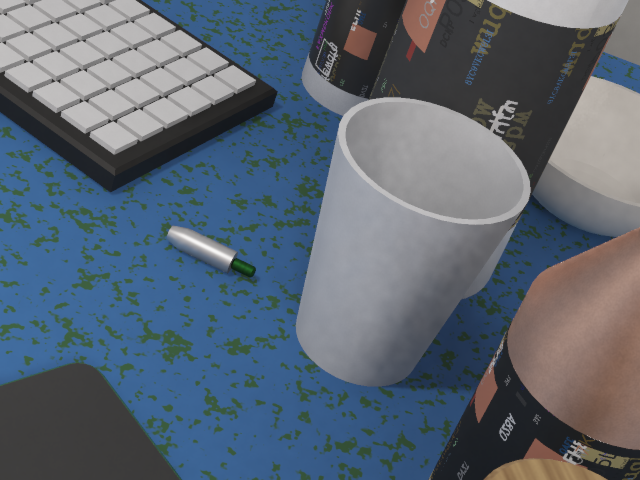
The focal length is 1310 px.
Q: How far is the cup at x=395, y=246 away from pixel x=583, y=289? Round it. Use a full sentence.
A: Between the cup at x=395, y=246 and pixel x=583, y=289, the distance is 11 cm.
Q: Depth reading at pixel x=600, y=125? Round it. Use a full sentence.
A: In this image, the depth of pixel x=600, y=125 is roughly 75 cm.
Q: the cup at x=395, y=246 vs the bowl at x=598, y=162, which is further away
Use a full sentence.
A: For the cup at x=395, y=246 versus the bowl at x=598, y=162, the deeper object is the bowl.
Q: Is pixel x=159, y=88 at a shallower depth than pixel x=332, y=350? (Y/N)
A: N
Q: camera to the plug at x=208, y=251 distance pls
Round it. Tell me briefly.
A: The scene depth at the plug at x=208, y=251 is 59 cm.
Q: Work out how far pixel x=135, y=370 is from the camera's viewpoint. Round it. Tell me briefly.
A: Measured from the camera, pixel x=135, y=370 is 53 cm away.
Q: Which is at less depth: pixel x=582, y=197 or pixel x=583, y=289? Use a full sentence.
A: Of pixel x=582, y=197 and pixel x=583, y=289, the lower depth value goes to pixel x=583, y=289.
